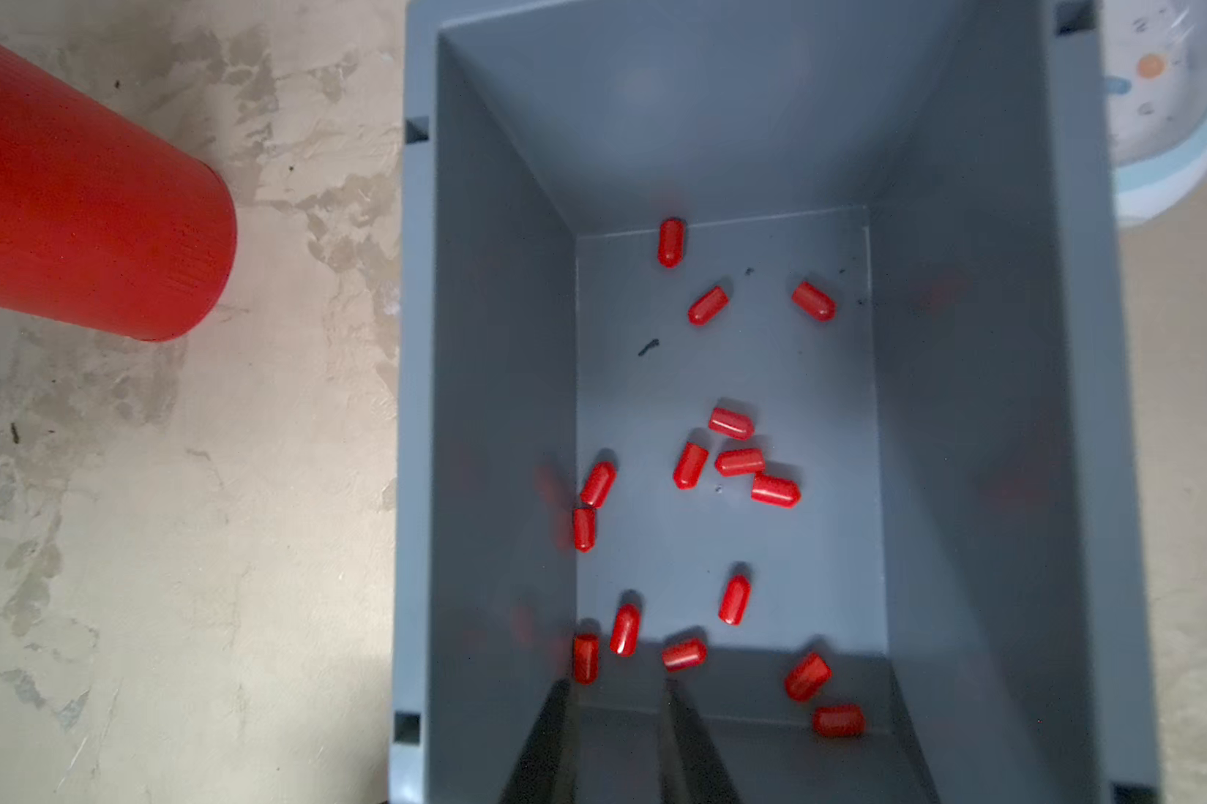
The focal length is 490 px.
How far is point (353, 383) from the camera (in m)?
0.266
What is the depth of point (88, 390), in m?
0.305
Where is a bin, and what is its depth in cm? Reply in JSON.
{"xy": [502, 379], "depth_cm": 16.2}
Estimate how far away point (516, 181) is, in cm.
17.4
